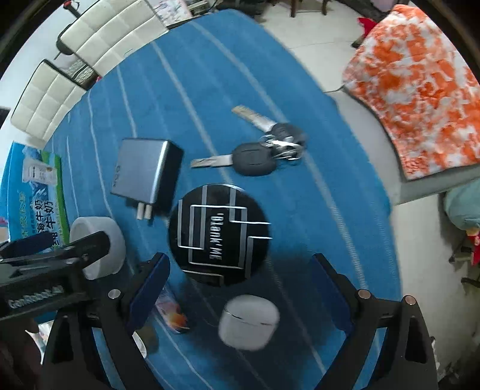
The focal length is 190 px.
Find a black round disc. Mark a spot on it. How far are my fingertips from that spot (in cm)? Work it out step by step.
Where the fingertips would meet: at (239, 253), depth ≈ 12.9 cm
Black round disc: at (215, 243), depth ≈ 13.8 cm
Ahead = object depth - fingertip depth = 13.8 - 12.9 = 0.9 cm
Right of the fingertips ≈ -1.8 cm
Down from the fingertips ≈ -0.6 cm
Distance = sqrt(ahead^2 + right^2 + down^2) = sqrt(0.9^2 + (-1.8)^2 + (-0.6)^2) = 2.1 cm
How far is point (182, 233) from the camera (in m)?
0.142
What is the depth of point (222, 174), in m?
0.156
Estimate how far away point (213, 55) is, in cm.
16.4
